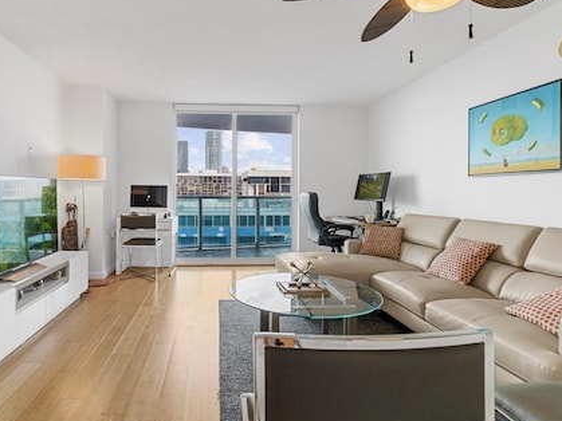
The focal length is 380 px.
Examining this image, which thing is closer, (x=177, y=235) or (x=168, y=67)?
(x=168, y=67)

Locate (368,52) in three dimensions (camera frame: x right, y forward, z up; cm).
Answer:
(81, 380, 152)

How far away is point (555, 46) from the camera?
301cm

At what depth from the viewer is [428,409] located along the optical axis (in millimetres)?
838

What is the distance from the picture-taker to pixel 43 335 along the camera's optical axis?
2.86m

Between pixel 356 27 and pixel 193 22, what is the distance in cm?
131

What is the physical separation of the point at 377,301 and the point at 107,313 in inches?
97.0

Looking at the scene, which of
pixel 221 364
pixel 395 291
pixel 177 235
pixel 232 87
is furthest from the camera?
pixel 177 235

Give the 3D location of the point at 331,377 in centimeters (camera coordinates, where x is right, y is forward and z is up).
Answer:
(10, 80, -33)

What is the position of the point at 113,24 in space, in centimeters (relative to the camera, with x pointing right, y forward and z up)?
(-135, 287, 149)

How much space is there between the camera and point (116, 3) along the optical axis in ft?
8.35

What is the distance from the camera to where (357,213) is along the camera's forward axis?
6318 mm

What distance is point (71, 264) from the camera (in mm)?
3589

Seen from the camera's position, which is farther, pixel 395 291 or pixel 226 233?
pixel 226 233

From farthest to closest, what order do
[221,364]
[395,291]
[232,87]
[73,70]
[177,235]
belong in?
[177,235] > [232,87] > [73,70] > [395,291] > [221,364]

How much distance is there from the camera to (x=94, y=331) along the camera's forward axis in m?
2.99

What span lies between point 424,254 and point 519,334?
1777 mm

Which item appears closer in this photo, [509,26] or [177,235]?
[509,26]

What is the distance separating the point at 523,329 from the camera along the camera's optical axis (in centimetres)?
223

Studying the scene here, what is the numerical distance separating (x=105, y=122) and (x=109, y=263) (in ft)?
6.23

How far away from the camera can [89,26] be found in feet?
9.42

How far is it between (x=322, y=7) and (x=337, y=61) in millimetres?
1225

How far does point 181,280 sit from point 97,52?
2.86 m
